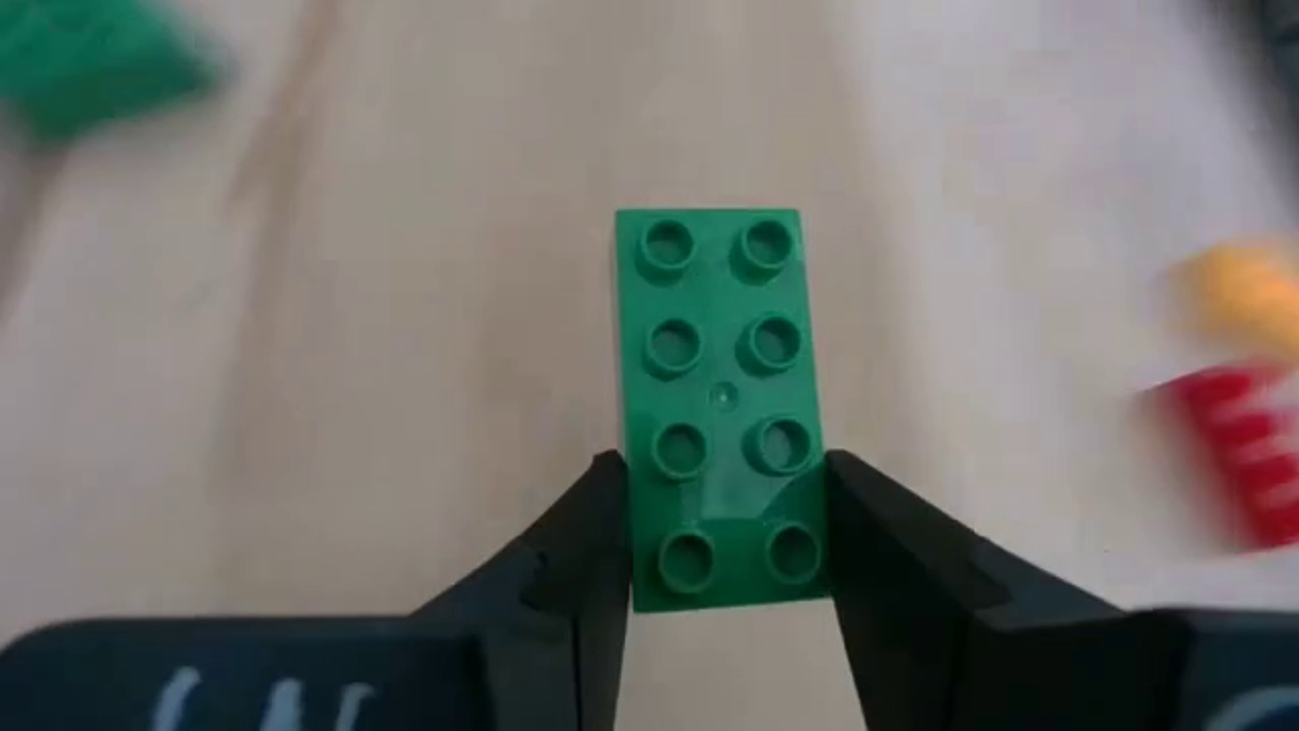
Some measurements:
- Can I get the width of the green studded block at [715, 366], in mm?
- 29 mm
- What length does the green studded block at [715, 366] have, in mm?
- 58 mm
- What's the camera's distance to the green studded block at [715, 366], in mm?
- 96 mm
